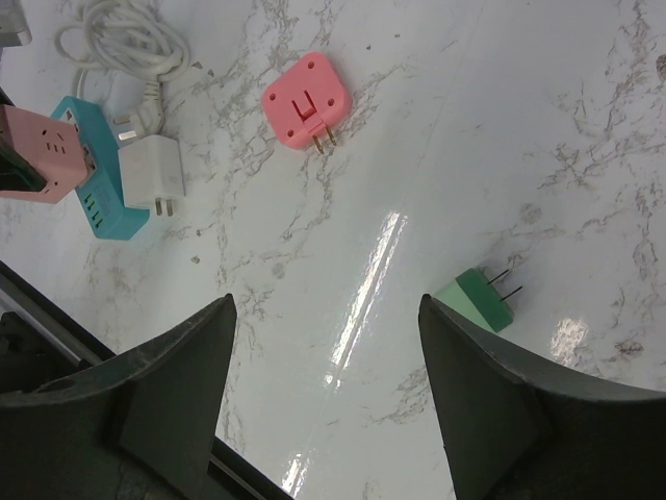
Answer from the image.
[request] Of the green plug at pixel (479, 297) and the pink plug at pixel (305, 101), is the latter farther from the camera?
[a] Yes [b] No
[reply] [a] Yes
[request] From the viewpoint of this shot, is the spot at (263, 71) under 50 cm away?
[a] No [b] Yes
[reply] [b] Yes
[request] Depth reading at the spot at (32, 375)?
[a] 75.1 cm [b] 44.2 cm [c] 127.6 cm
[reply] [b] 44.2 cm
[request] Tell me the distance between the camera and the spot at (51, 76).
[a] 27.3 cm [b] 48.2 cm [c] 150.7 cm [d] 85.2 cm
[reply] [b] 48.2 cm
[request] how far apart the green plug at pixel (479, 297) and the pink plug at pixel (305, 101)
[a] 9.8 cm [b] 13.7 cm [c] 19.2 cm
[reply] [c] 19.2 cm
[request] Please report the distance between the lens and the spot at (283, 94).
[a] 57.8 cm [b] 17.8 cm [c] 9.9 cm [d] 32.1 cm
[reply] [d] 32.1 cm
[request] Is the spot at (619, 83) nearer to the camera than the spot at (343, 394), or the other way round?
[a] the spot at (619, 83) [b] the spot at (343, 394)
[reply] [a] the spot at (619, 83)
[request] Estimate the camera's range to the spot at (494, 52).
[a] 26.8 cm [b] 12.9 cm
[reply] [a] 26.8 cm
